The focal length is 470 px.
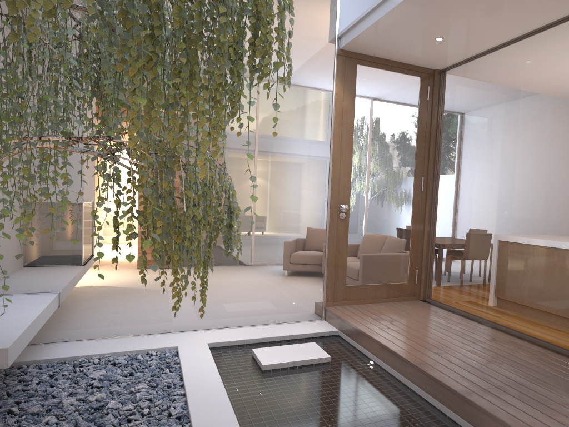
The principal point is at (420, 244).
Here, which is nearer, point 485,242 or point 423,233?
point 485,242

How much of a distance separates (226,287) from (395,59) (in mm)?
2689

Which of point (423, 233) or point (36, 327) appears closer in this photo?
point (36, 327)

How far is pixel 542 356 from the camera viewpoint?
131 inches

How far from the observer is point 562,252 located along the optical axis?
3455mm

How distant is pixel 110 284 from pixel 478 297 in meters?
3.07

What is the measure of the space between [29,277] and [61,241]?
33 cm

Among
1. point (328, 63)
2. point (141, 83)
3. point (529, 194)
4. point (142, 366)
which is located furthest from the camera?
point (328, 63)

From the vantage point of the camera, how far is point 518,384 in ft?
9.06

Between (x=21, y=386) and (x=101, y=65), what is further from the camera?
(x=21, y=386)

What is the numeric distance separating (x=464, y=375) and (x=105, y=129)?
7.43 ft

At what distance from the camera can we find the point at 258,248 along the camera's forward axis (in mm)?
4228

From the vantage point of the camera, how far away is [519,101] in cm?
387

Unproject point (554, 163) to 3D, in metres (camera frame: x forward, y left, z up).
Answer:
(3.53, -1.03, 0.61)

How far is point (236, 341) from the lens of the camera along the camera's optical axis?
3.84 m

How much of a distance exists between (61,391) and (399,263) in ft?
9.78

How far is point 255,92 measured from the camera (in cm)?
408

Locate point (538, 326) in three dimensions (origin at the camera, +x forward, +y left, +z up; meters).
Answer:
(3.66, -0.97, -0.63)

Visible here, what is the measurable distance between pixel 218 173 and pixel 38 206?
212 cm

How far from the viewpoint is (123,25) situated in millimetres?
1315

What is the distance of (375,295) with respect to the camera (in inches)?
191

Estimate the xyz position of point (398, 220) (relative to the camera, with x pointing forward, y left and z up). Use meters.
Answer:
(4.91, 0.19, 0.26)

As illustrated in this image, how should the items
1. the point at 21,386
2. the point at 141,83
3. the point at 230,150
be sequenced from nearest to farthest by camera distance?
the point at 141,83 → the point at 21,386 → the point at 230,150
